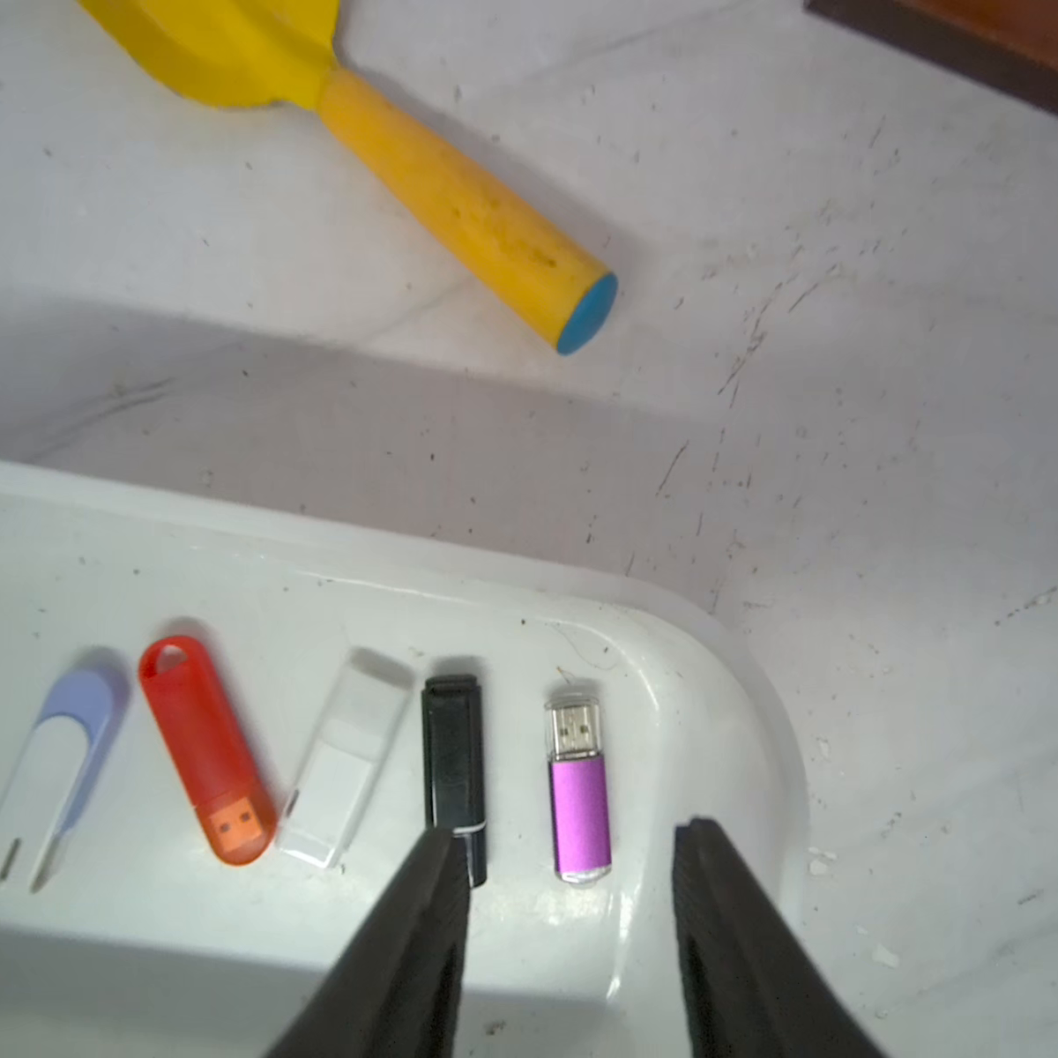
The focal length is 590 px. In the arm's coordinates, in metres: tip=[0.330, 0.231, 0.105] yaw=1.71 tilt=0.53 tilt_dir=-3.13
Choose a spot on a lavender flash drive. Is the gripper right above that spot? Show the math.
Lavender flash drive: at (574, 711)
Spot straight below the gripper: (550, 715)
Gap right in the image ≈ 0.007 m
Gap up in the image ≈ 0.001 m
Image right, in the arm's axes = (cos(yaw), sin(yaw)) = (cos(1.71), sin(1.71)) = (-0.139, 0.990)
Image up, in the arm's axes = (-sin(yaw), cos(yaw)) = (-0.990, -0.139)
Move = gap right × image right + gap up × image up = 0.007 × (-0.139, 0.990) + 0.001 × (-0.990, -0.139) = (-0.002, 0.007) m
Goal = tip + move = (0.330, 0.231) + (-0.002, 0.007) = (0.328, 0.238) m
Distance to move = √((-0.002)² + 0.007²) = 0.007 m
Lined up (within 0.02 m)? 0.007 < 0.02, so yes
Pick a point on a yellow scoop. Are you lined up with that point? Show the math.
Yellow scoop: at (234, 53)
Spot straight below the gripper: (550, 715)
Gap right in the image ≈ -0.097 m
Gap up in the image ≈ 0.184 m
Image right, in the arm's axes = (cos(yaw), sin(yaw)) = (cos(1.71), sin(1.71)) = (-0.139, 0.990)
Image up, in the arm's axes = (-sin(yaw), cos(yaw)) = (-0.990, -0.139)
Move = gap right × image right + gap up × image up = -0.097 × (-0.139, 0.990) + 0.184 × (-0.990, -0.139) = (-0.169, -0.122) m
Goal = tip + move = (0.330, 0.231) + (-0.169, -0.122) = (0.161, 0.109) m
Distance to move = √((-0.169)² + (-0.122)²) = 0.208 m
Lined up (within 0.02 m)? 0.208 ≥ 0.02, so no
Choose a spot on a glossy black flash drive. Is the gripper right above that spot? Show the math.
Glossy black flash drive: at (450, 703)
Spot straight below the gripper: (550, 715)
Gap right in the image ≈ -0.030 m
Gap up in the image ≈ 0.004 m
Image right, in the arm's axes = (cos(yaw), sin(yaw)) = (cos(1.71), sin(1.71)) = (-0.139, 0.990)
Image up, in the arm's axes = (-sin(yaw), cos(yaw)) = (-0.990, -0.139)
Move = gap right × image right + gap up × image up = -0.030 × (-0.139, 0.990) + 0.004 × (-0.990, -0.139) = (0.000, -0.030) m
Goal = tip + move = (0.330, 0.231) + (0.000, -0.030) = (0.330, 0.201) m
Distance to move = √(0.000² + (-0.030)²) = 0.030 m
Lined up (within 0.02 m)? 0.030 ≥ 0.02, so no
